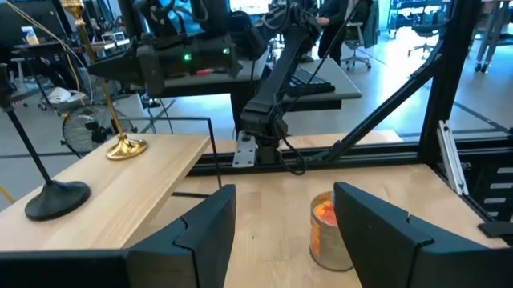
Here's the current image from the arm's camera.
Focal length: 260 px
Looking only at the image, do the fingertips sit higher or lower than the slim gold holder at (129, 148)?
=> In the image, the fingertips appear lower than the slim gold holder at (129, 148).
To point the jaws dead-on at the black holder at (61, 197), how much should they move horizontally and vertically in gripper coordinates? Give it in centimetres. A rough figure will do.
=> Shift 25 centimetres left and 11 centimetres down.
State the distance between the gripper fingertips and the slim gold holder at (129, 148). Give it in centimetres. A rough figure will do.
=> 39 centimetres from the fingertips.
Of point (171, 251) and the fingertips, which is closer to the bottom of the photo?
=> Point (171, 251) is nearer the bottom of the photo than the fingertips.
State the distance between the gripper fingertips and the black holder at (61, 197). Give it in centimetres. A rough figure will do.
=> 33 centimetres from the fingertips.
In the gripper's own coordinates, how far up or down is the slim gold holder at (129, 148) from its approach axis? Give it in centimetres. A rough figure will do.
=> It's 9 centimetres down.
